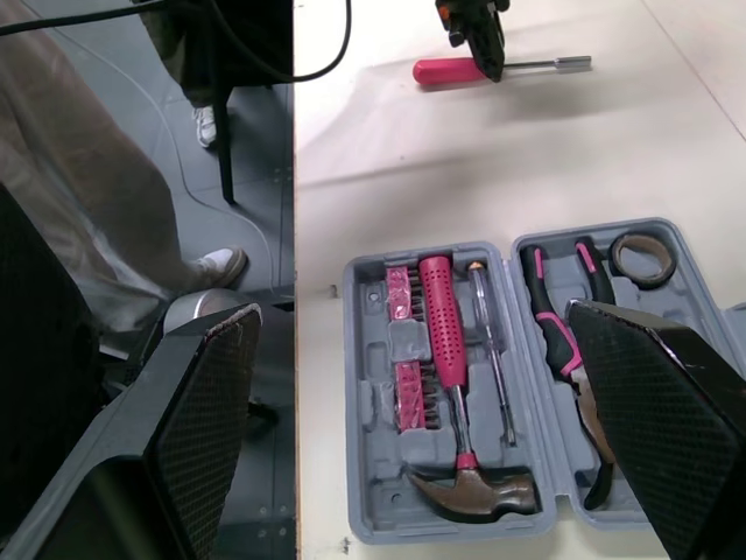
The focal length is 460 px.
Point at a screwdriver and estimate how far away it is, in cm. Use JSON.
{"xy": [478, 274], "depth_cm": 34.0}
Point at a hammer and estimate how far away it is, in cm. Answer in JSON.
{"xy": [472, 498], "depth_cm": 26.3}
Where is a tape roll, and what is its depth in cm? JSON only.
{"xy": [646, 244], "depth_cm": 33.2}
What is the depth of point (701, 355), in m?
0.070
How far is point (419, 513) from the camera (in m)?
0.269
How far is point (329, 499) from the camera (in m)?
0.293
